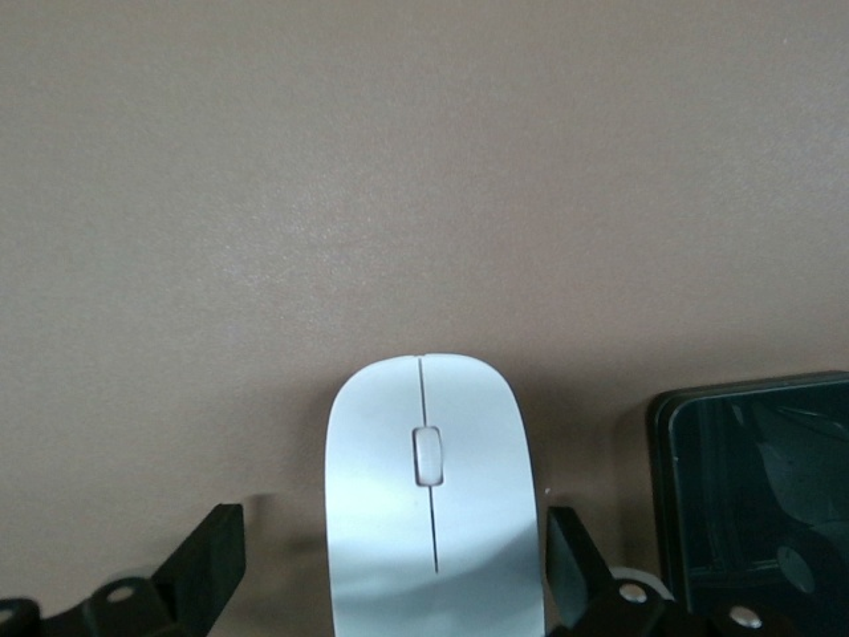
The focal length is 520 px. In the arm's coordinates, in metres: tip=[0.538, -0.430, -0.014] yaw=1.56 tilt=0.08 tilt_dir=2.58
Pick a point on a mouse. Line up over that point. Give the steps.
Mouse: at (431, 503)
Going straight down, the gripper lands at: (396, 518)
Gap right in the picture ≈ 0.011 m
Gap up in the picture ≈ 0.014 m
Picture right, in the arm's axes = (cos(yaw), sin(yaw)) = (cos(1.56), sin(1.56)) = (0.011, 1.000)
Picture up, in the arm's axes = (-sin(yaw), cos(yaw)) = (-1.000, 0.011)
Move = gap right · picture right + gap up · picture up = 0.011 · (0.011, 1.000) + 0.014 · (-1.000, 0.011) = (-0.014, 0.011) m
Target = tip + move = (0.538, -0.430) + (-0.014, 0.011) = (0.524, -0.419) m
Distance to move = √((-0.014)² + 0.011²) = 0.018 m
Lined up to begin with (within 0.02 m)? 0.018 < 0.02, so yes
